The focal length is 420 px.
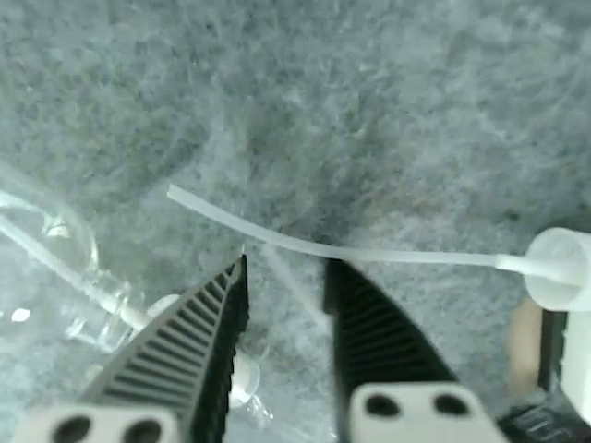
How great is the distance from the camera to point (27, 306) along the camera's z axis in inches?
6.01

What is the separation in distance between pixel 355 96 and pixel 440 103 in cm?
2.2

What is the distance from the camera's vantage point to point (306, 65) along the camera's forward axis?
4.12 inches

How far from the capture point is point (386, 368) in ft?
0.287

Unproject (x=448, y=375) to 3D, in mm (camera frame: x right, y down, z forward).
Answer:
(31, 30, 85)

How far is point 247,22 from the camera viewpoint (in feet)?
0.328

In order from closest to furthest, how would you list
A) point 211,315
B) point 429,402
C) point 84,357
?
point 429,402, point 211,315, point 84,357

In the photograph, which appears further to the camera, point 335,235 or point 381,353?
point 335,235

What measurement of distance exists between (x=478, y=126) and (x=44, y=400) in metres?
0.200

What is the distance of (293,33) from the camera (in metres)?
0.101

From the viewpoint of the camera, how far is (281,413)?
0.175 meters

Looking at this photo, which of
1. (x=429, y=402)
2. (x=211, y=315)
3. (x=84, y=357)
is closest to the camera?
(x=429, y=402)

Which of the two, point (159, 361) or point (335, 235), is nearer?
point (159, 361)

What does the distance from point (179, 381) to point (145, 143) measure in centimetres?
6.7

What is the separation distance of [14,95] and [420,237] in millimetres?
122

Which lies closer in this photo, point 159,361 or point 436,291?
point 159,361

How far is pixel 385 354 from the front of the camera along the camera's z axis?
3.58 inches

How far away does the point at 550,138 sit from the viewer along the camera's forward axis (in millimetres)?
112

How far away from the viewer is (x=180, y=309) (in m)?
0.105

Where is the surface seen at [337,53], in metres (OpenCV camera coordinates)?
(0.011, -0.043, 0.103)

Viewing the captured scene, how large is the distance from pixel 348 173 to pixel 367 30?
0.037 m

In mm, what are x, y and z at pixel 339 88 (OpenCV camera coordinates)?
(11, -36, 107)

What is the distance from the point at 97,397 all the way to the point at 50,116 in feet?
0.254
